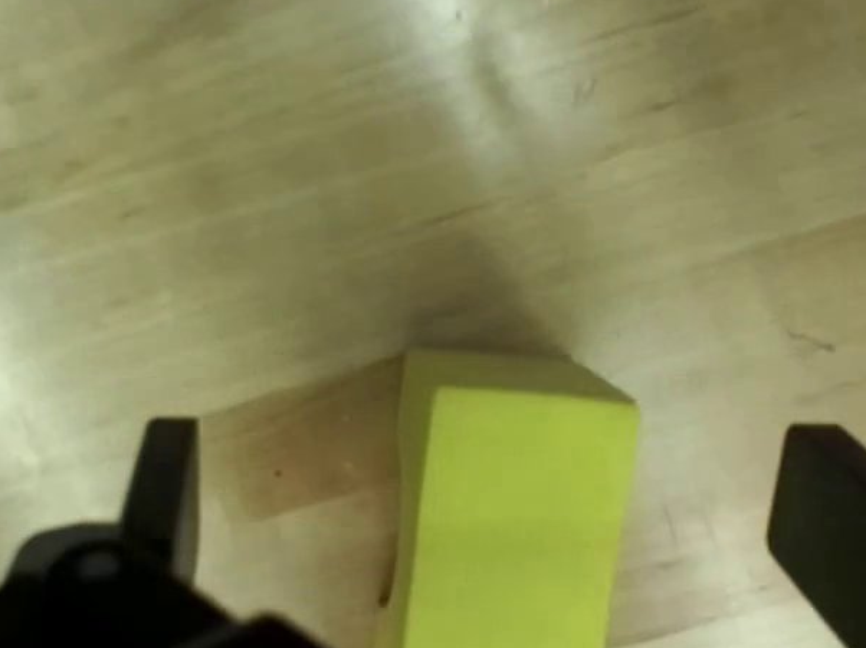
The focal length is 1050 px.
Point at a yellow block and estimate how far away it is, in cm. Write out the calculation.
Pixel: (515, 427)
Edge pixels: (401, 528), (617, 549)
Apparent size = √((617 - 401)² + (549 - 528)²) = 217 px
Physical size ≈ 3.8 cm
Distance from the camera = focal length · physical size / apparent size = 1050 · 3.8 / 217 = 18.4 cm
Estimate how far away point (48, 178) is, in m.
0.21
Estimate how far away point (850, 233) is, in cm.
21.5
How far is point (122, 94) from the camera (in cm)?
20.7
